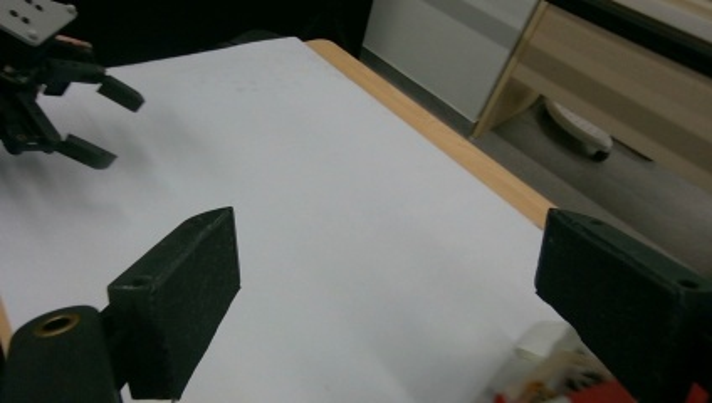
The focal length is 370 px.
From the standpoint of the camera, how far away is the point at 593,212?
4.792ft

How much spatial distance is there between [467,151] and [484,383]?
35.5 cm

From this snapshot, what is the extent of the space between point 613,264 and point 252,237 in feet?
1.11

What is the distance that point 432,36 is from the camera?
158.7 cm

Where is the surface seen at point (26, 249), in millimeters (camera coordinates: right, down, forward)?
(-291, 43, 320)

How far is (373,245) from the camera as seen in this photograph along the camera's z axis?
395mm

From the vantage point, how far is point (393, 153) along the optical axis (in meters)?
0.51

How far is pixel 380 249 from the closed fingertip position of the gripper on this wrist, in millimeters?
286

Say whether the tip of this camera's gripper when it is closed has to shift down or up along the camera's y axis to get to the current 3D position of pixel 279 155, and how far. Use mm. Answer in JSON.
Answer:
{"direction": "up", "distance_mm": 64}

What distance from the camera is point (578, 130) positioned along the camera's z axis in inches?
66.39

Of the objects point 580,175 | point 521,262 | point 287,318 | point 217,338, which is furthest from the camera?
point 580,175

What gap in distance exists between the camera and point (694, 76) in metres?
1.06

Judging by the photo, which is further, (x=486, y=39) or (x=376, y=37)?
(x=376, y=37)

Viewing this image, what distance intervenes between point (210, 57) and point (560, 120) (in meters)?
1.69

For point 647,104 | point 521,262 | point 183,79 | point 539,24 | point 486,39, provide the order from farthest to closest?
point 486,39, point 539,24, point 647,104, point 183,79, point 521,262

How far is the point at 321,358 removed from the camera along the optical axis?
12.07 inches

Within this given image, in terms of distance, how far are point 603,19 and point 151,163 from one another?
1342 mm

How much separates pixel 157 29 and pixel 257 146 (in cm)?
97.2

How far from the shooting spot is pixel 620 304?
72mm

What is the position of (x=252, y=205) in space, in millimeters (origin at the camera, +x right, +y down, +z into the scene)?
(-113, 5, 401)

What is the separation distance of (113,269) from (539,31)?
1480 millimetres

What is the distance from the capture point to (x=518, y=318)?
36.9 centimetres

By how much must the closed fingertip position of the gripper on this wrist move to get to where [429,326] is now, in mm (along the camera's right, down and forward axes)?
(61, 112, 232)

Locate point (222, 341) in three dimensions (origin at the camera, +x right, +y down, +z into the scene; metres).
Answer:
(-0.109, 0.116, 0.299)

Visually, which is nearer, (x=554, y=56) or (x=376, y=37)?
(x=554, y=56)

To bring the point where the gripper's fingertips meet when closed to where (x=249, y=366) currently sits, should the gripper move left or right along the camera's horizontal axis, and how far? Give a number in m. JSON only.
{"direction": "left", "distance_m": 0.094}

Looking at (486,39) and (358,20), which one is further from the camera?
(358,20)
